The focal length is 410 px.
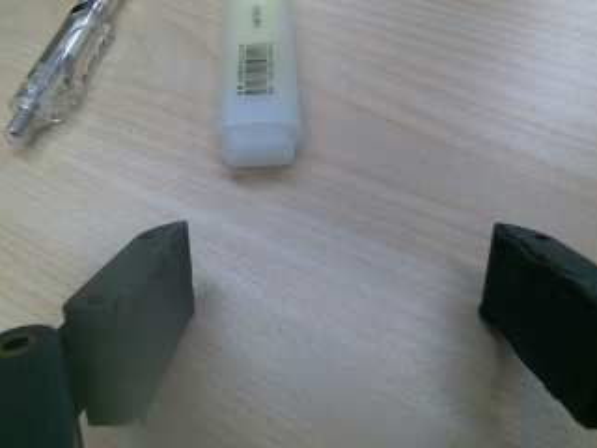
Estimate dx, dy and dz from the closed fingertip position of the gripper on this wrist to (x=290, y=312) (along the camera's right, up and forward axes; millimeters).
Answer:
(-12, -16, -9)

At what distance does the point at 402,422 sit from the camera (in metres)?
0.090

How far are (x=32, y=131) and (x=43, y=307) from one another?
0.195 ft

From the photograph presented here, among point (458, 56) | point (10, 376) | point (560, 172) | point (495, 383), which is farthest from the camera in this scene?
point (458, 56)

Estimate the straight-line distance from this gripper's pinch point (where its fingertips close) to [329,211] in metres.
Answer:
0.011

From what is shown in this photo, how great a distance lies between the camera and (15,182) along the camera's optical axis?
12.4 centimetres

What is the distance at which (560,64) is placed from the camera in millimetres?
147

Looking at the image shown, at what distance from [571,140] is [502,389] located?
0.085 metres

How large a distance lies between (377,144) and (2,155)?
119mm

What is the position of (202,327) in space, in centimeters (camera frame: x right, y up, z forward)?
(-2.4, -2.6, 10.2)

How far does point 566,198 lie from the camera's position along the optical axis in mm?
119

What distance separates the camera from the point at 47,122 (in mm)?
133

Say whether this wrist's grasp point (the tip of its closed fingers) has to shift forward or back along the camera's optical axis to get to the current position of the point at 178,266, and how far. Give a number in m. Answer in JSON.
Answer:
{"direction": "back", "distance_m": 0.031}

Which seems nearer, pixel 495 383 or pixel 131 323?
pixel 131 323

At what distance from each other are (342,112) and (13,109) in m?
0.105

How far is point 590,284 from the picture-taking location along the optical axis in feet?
0.214

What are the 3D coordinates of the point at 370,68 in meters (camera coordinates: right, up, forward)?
(0.026, 0.057, 0.147)

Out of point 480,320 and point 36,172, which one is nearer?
point 480,320

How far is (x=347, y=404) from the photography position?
93 millimetres

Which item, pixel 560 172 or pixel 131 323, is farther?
pixel 560 172

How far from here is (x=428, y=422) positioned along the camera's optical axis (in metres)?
0.090

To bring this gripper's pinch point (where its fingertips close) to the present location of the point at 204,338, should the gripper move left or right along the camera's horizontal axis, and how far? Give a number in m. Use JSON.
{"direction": "left", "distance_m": 0.033}

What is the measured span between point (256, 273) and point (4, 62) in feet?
0.424

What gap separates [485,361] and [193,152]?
0.101 metres

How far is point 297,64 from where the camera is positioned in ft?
0.485

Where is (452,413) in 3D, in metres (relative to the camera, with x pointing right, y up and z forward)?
(0.035, -0.043, 0.091)

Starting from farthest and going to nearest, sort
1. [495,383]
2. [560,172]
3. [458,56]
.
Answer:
[458,56] > [560,172] > [495,383]
